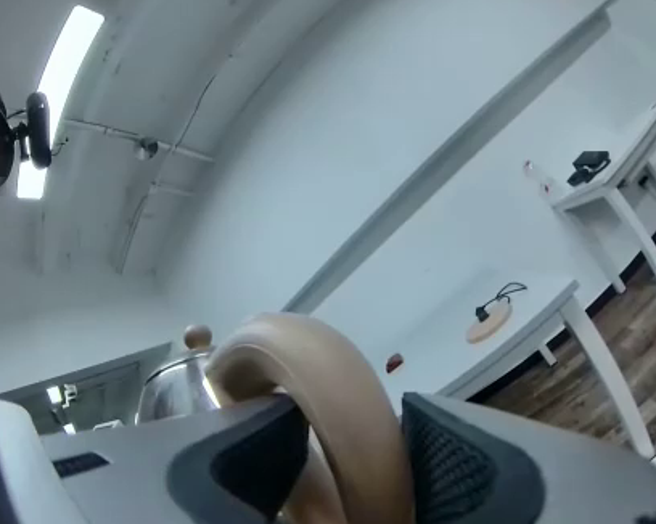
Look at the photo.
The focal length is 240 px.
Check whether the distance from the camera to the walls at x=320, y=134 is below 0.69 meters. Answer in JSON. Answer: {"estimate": false}
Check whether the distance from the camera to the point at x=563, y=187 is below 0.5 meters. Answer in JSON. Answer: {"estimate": false}
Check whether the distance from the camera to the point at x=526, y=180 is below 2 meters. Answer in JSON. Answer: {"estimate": true}
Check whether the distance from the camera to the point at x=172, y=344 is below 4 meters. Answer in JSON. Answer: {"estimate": true}
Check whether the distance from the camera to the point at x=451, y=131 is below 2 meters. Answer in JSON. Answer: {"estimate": true}
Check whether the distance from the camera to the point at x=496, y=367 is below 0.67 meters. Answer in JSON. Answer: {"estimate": true}
